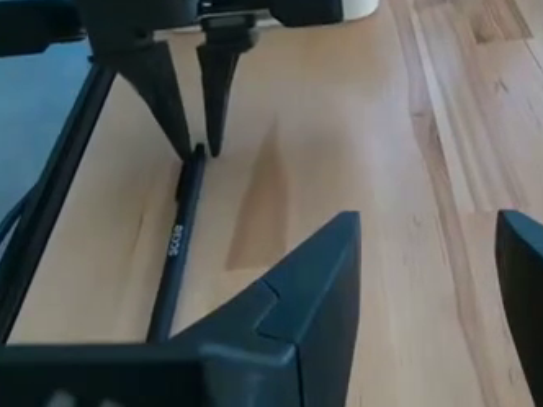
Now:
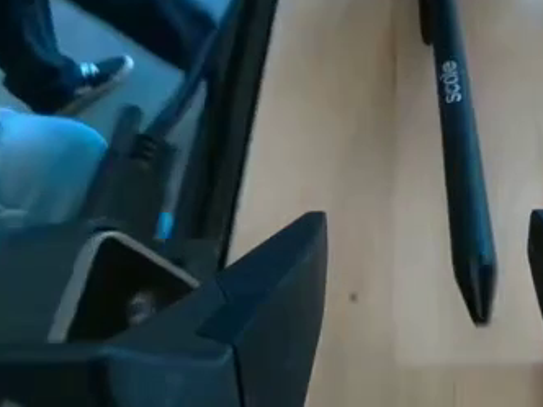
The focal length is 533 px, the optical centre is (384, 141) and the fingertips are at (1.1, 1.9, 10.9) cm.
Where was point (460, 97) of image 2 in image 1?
[177, 252]
